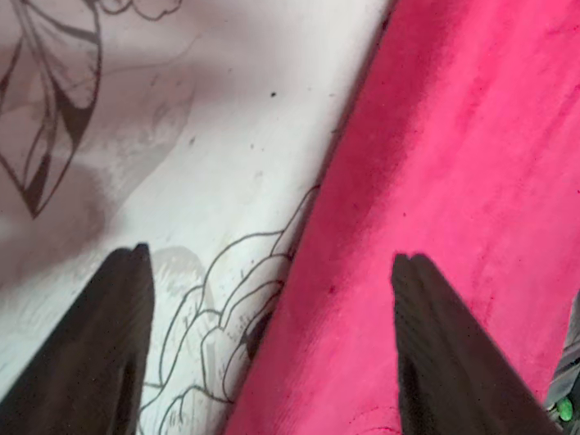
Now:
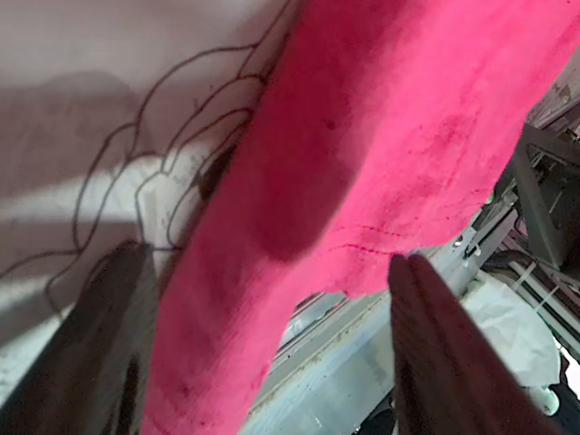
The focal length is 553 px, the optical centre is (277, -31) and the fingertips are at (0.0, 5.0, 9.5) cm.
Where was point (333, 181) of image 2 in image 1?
[337, 337]
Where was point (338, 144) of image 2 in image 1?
[339, 306]
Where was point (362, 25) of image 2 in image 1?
[346, 217]
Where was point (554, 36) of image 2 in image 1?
[574, 225]
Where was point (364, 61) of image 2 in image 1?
[350, 243]
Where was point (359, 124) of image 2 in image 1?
[352, 290]
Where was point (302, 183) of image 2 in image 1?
[315, 338]
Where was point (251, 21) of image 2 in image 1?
[278, 214]
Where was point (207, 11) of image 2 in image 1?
[247, 207]
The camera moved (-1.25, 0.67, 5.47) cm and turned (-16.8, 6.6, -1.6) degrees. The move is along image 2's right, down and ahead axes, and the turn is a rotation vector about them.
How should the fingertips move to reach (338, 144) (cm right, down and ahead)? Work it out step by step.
Same point in image 1: (339, 306)
Lens distortion: small
Without the rotation = (339, 306) rotated by (16.8, -6.6, 1.6) degrees = (265, 112)
Disparity in x = 265 − 338 = -73 px
Pixels from centre = 265 − 277 = -12 px
Depth = (focal length × move right − pixels from centre × move ahead) ÷ disparity = (553 × (-1.25) − (-12) × 5.47) ÷ (-73) = (-691.25 − (-65.64)) ÷ (-73) = -625.61 ÷ (-73) = 8.6 cm
Right of the camera = (x − centre x) × depth ÷ focal length = (338 − 277) × 8.6 ÷ 553 = 0.9 cm
Down from the camera = (y − centre y) × depth ÷ focal length = (144 − (-31)) × 8.6 ÷ 553 = 2.7 cm
Offset = (right, down, depth) − fingertips = (0.9, 2.7, 8.6) − (0.0, 5.0, 9.5) = (0.9, -2.3, -0.9) cm
Would closing now pinch that exact spot? no
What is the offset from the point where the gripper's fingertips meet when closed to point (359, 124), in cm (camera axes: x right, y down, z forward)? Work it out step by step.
Same point in image 1: (352, 290)
Lens distortion: small
Without the rotation = (352, 290) rotated by (16.8, -6.6, 1.6) degrees = (277, 99)
Disparity in x = 277 − 359 = -82 px
Pixels from centre = 277 − 277 = 0 px
Depth = (focal length × move right − pixels from centre × move ahead) ÷ disparity = (553 × (-1.25) − 0 × 5.47) ÷ (-82) = (-691.25 − 0) ÷ (-82) = -691.25 ÷ (-82) = 8.4 cm
Right of the camera ≈ 1.3 cm
Down from the camera ≈ 2.2 cm
Offset = (right, down, depth) − fingertips = (1.3, 2.2, 8.4) − (0.0, 5.0, 9.5) = (1.3, -2.8, -1.1) cm
Would closing now pinch that exact spot? no
